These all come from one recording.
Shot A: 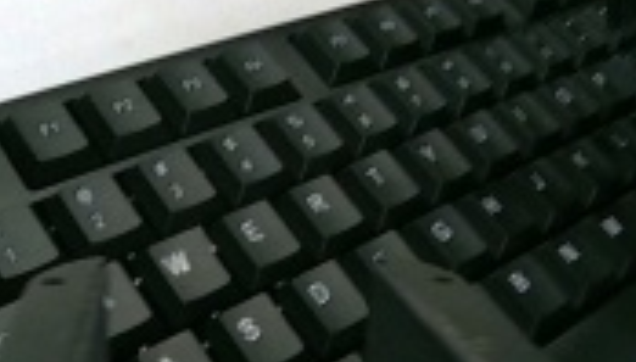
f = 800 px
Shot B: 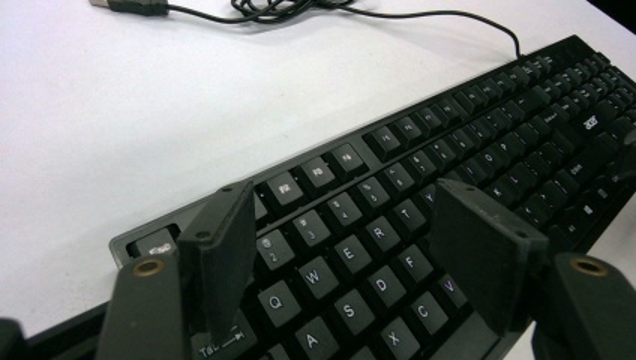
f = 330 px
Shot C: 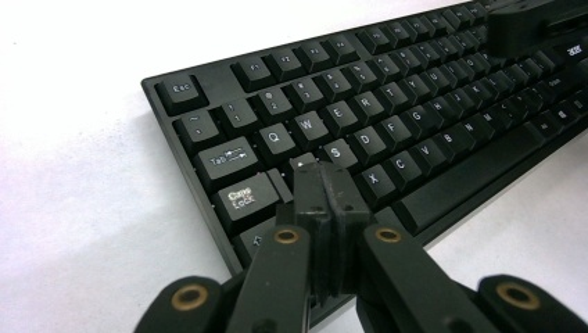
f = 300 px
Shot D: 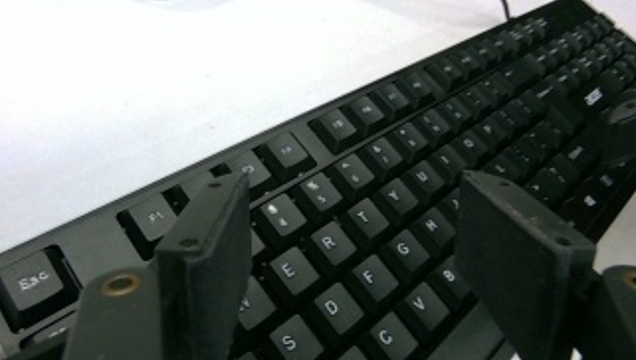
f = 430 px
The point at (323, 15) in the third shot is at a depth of 223mm.
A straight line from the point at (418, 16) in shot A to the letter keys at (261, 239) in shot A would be 100mm long.
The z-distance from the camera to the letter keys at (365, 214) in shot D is 167mm.
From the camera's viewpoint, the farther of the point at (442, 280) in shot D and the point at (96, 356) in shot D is the point at (442, 280) in shot D.
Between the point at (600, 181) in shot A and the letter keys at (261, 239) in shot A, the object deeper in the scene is the point at (600, 181) in shot A.
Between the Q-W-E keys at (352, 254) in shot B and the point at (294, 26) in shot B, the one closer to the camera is the Q-W-E keys at (352, 254) in shot B.
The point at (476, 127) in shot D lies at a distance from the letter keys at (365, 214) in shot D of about 88mm.
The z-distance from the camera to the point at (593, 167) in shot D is 233mm.
